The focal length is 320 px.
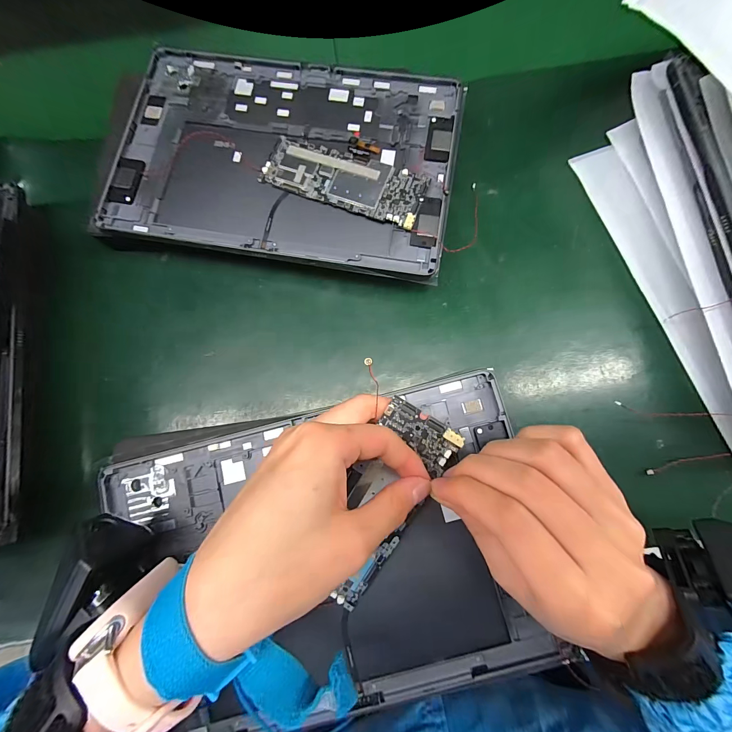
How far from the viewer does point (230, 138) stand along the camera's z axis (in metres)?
0.25

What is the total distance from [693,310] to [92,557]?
388 mm

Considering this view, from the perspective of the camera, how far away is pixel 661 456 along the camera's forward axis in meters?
0.22

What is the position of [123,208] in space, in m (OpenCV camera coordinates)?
(-0.185, -0.120, 0.245)

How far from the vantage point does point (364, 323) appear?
9.74 inches

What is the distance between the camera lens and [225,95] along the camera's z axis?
0.853 ft

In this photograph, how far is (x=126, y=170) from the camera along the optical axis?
0.25 m

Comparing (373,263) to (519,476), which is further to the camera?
(373,263)

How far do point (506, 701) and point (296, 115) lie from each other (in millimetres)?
435

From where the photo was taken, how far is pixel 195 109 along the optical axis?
0.26 m

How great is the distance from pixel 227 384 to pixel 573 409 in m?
0.25

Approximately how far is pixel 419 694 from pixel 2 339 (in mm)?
341

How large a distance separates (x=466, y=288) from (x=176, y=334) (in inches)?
9.05

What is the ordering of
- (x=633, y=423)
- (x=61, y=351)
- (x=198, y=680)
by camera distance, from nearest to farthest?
(x=198, y=680) → (x=633, y=423) → (x=61, y=351)

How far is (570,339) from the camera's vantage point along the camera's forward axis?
24.0 cm

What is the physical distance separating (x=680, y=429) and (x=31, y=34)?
1066 mm

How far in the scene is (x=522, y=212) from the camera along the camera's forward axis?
26.2cm

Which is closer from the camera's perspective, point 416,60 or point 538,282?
point 538,282

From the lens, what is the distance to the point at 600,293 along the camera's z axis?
24.4cm

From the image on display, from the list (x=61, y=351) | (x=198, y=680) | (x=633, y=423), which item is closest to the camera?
(x=198, y=680)

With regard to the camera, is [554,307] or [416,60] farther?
[416,60]

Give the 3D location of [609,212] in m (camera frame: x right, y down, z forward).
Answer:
(0.193, -0.121, 0.254)

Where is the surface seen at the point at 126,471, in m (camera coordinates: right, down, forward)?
(-0.155, 0.068, 0.207)
